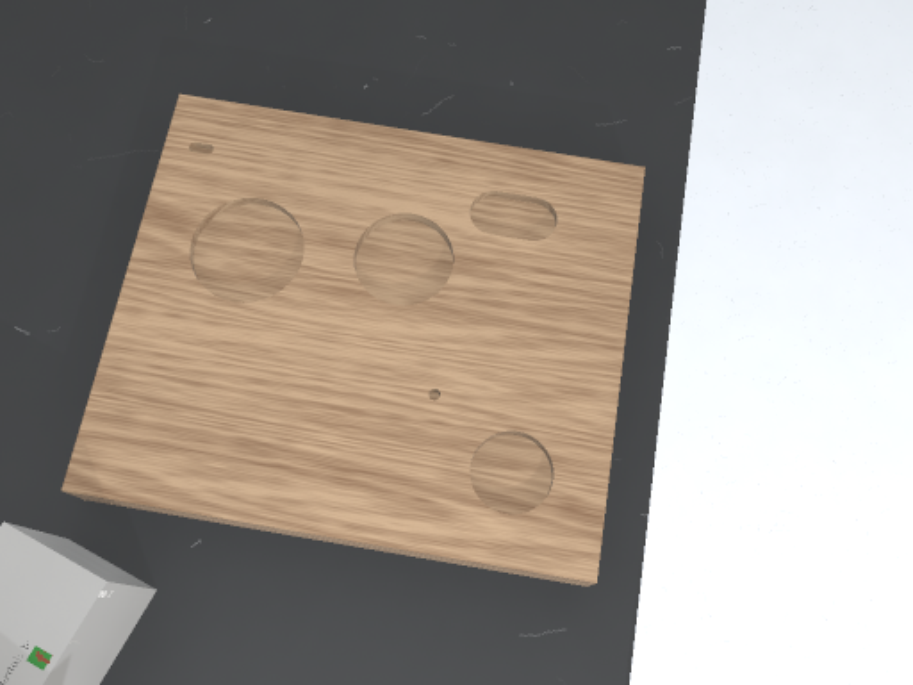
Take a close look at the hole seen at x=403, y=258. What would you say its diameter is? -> approx. 1.6 in
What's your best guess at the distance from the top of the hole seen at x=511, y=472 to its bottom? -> approx. 0.3 in
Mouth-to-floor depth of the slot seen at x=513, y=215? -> approx. 0.2 in
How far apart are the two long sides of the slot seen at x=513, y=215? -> approx. 0.8 in
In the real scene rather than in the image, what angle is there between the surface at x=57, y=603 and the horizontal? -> approx. 0°
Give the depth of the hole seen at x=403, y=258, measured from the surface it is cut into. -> approx. 0.3 in
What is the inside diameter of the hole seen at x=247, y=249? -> approx. 1.8 in
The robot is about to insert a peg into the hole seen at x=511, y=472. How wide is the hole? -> approx. 1.3 in
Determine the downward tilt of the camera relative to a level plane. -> approx. 72°
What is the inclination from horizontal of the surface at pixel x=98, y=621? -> approx. 90°
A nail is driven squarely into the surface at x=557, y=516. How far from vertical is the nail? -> approx. 0°
